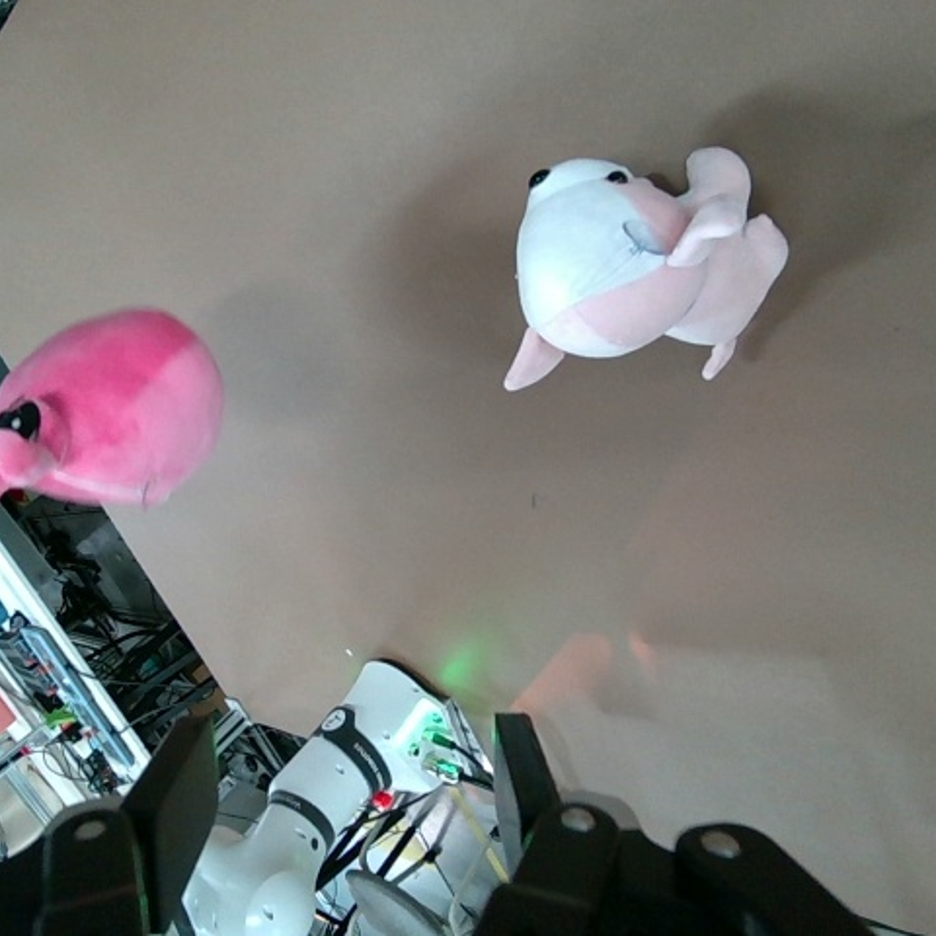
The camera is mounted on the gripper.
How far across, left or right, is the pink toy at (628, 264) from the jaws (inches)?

Right by 5.1 inches

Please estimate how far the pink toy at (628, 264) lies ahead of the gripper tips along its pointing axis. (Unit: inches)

9.6 inches

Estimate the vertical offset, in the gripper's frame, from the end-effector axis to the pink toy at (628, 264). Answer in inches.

Up by 5.5 inches

